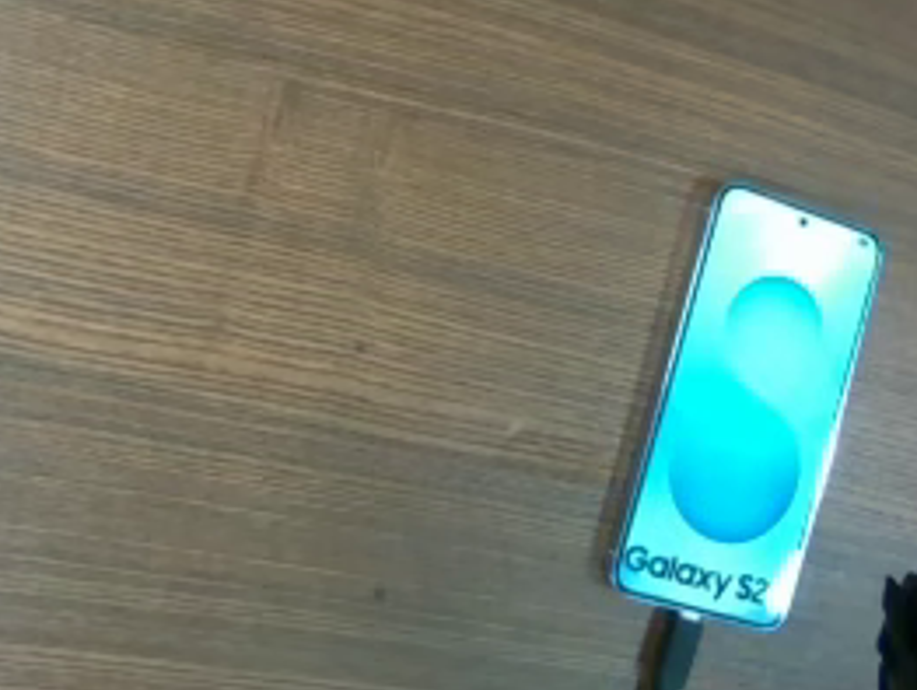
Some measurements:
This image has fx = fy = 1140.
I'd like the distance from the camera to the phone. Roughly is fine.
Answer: Roughly 394 millimeters.
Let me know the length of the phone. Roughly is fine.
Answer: Roughly 145 millimeters.
